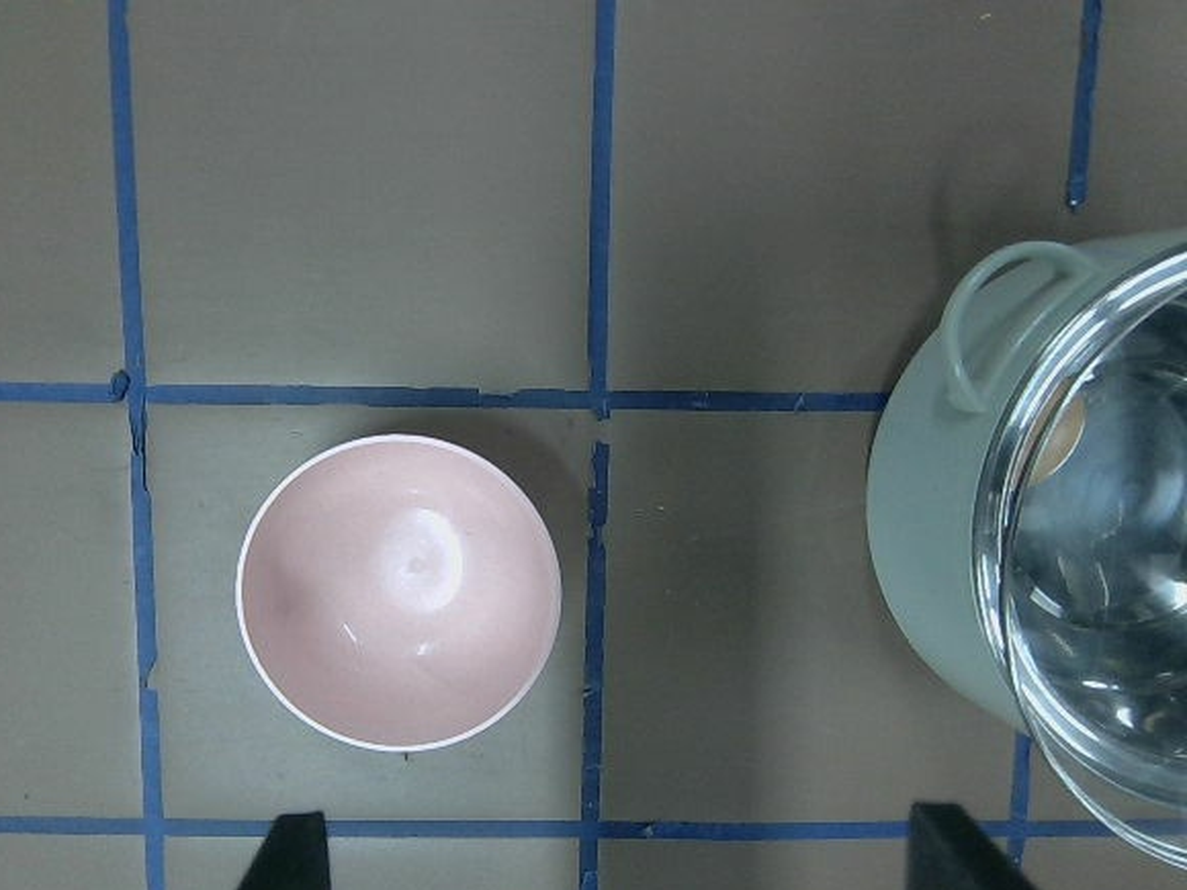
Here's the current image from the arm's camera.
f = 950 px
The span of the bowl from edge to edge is 0.149 meters.
